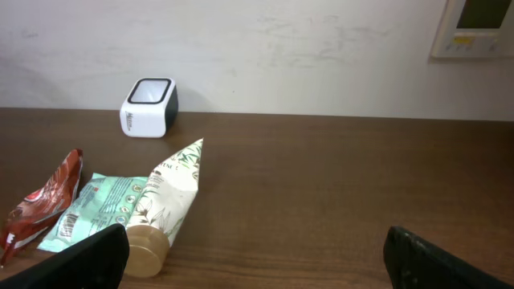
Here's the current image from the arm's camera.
Operator: As the wrist camera sees it, which direction, left or right, takes the gripper away from contact with the red-orange packet seen at (x=33, y=217)?
Robot: right
Operator: If this photo were printed as a transparency, would the red-orange packet seen at (x=33, y=217) appear on the left or right when viewed face-up?
Robot: left
